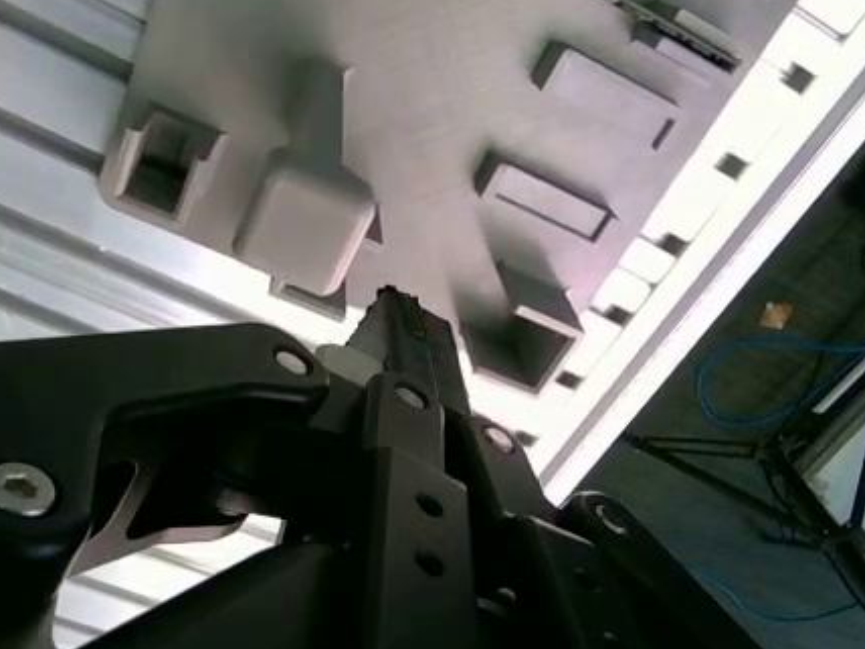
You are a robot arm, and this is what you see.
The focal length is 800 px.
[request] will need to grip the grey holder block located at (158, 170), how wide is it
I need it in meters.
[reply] 0.034 meters
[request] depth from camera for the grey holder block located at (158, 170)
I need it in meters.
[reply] 0.315 meters
